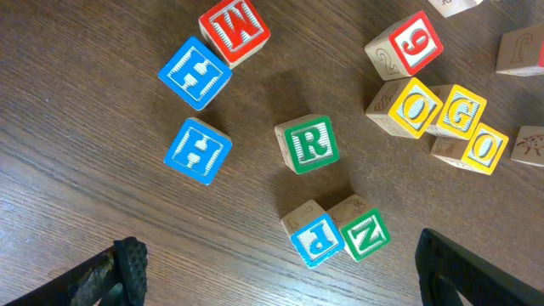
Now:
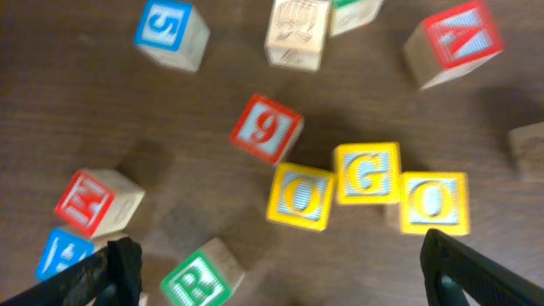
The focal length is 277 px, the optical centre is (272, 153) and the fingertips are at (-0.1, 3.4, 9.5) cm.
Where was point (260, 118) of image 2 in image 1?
[416, 33]
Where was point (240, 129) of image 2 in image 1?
[398, 34]
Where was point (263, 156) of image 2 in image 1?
[406, 66]
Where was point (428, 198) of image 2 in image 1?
[484, 145]
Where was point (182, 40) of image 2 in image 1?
out of view
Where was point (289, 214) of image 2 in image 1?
[402, 118]
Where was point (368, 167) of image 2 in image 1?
[464, 109]
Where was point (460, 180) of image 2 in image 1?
[505, 141]
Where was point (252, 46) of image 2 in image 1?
out of view
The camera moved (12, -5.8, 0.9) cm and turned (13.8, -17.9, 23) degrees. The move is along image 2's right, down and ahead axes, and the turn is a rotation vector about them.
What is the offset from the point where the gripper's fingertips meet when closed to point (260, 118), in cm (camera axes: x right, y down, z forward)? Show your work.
Match in image 1: (416, 33)
Lens distortion: small
Without the rotation = (416, 33) rotated by (-13.8, 17.9, -23) degrees = (467, 22)
Disparity in x = 467 − 260 = 207 px
Pixels from centre = 467 − 272 = 195 px
Depth = (focal length × move right − pixels from centre × move ahead) ÷ disparity = (277 × 12 − 195 × 0.9) ÷ 207 = (3324 − 175.5) ÷ 207 = 3148.5 ÷ 207 = 15.2 cm
Right of the camera = (x − centre x) × depth ÷ focal length = (260 − 272) × 15.2 ÷ 277 = -0.7 cm
Down from the camera = (y − centre y) × depth ÷ focal length = (118 − 153) × 15.2 ÷ 277 = -1.9 cm
From the fingertips = (right, down, depth) − fingertips = (-0.7, -1.9, 15.2) − (-0.1, 3.4, 9.5) = (-0.6, -5.3, 5.7) cm
Between the fingers? no
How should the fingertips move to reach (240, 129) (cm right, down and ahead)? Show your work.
Match in image 1: (398, 34)
Lens distortion: small
Without the rotation = (398, 34) rotated by (-13.8, 17.9, -23) degrees = (448, 33)
Disparity in x = 448 − 240 = 208 px
Pixels from centre = 448 − 272 = 176 px
Depth = (focal length × move right − pixels from centre × move ahead) ÷ disparity = (277 × 12 − 176 × 0.9) ÷ 208 = (3324 − 158.4) ÷ 208 = 3165.6 ÷ 208 = 15.2 cm
Right of the camera = (x − centre x) × depth ÷ focal length = (240 − 272) × 15.2 ÷ 277 = -1.8 cm
Down from the camera = (y − centre y) × depth ÷ focal length = (129 − 153) × 15.2 ÷ 277 = -1.3 cm
From the fingertips = (right, down, depth) − fingertips = (-1.8, -1.3, 15.2) − (-0.1, 3.4, 9.5) = (-1.7, -4.7, 5.7) cm
Between the fingers? no
